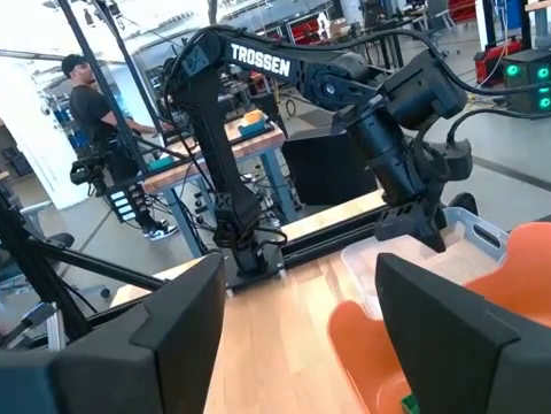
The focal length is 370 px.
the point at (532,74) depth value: 294.0 centimeters.
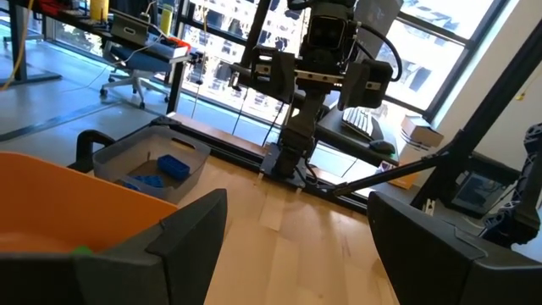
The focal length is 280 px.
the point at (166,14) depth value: 225.6 centimeters.
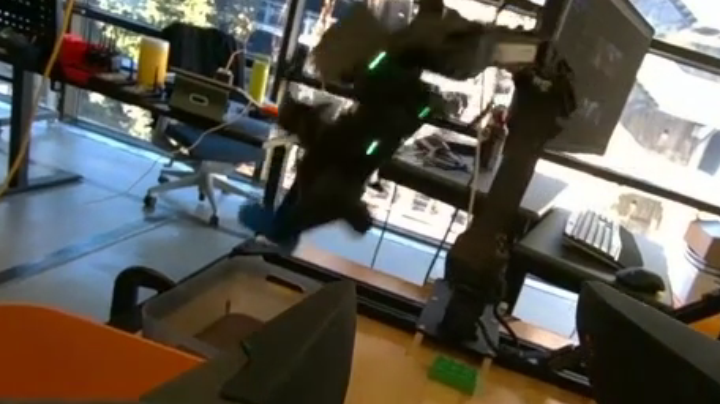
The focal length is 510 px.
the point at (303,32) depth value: 361.3 centimeters.
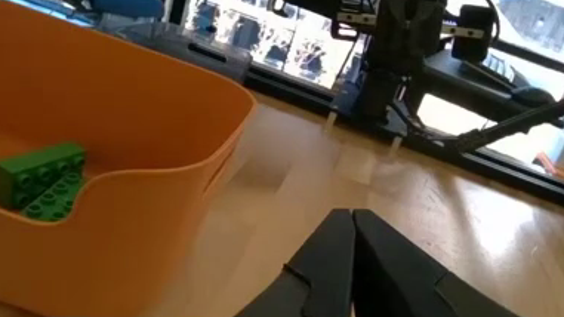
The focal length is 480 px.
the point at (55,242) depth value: 25.1 centimeters.
